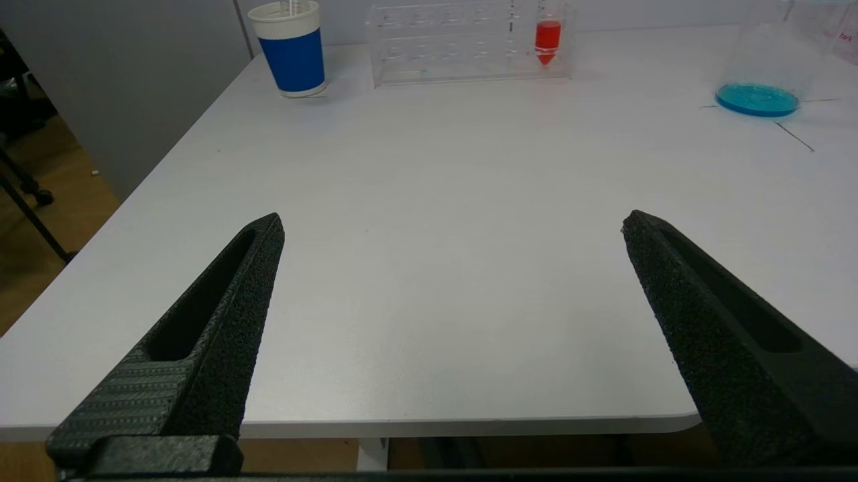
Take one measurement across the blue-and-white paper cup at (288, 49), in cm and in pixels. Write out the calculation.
True span ≈ 6.5 cm
Edge pixels: (264, 52), (321, 46)
Span in pixels = √((321 − 264)² + (52 − 46)²) = 57 px
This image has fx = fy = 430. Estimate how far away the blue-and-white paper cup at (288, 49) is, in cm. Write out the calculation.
Depth = focal length × true span ÷ span in pixels = 430 × 6.5 ÷ 57 = 49.0 cm
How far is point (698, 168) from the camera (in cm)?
37.4
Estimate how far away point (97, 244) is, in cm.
35.0
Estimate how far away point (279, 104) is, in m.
0.53
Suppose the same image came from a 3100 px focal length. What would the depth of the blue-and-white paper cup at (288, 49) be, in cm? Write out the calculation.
Depth = focal length × true span ÷ span in pixels = 3100 × 6.5 ÷ 57 = 353.5 cm
